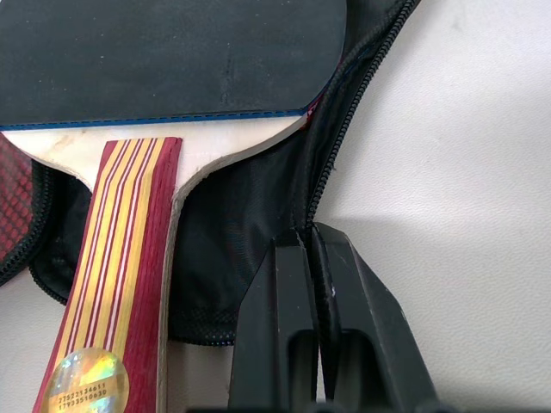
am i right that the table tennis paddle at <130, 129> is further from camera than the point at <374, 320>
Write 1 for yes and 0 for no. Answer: 1
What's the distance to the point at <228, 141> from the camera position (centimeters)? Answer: 11
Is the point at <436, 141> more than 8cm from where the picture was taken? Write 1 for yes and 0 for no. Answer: 1
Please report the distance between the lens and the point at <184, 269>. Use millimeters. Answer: 105
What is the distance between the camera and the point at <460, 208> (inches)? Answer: 4
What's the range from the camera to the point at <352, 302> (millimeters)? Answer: 64
